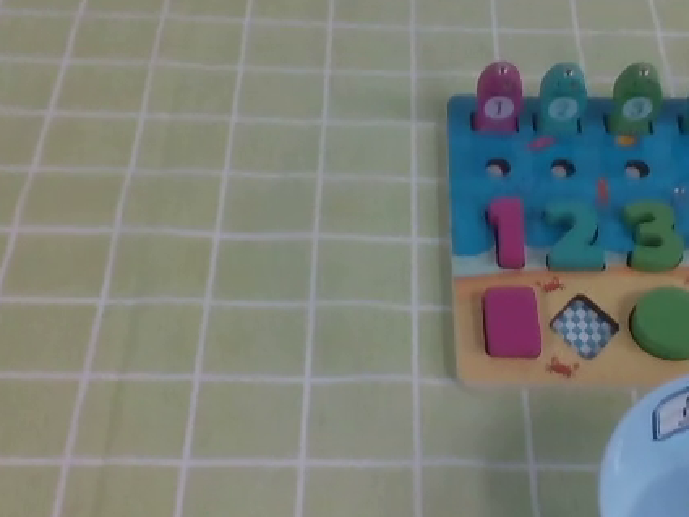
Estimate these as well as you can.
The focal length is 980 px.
Of the spot at pixel (383, 76) and the spot at pixel (38, 514), the camera is closer to the spot at pixel (38, 514).
Of the pair the spot at pixel (600, 115) and the spot at pixel (331, 373), the one farther out is the spot at pixel (600, 115).
From where the picture was taken, the spot at pixel (274, 34) is about 56.8 centimetres away.
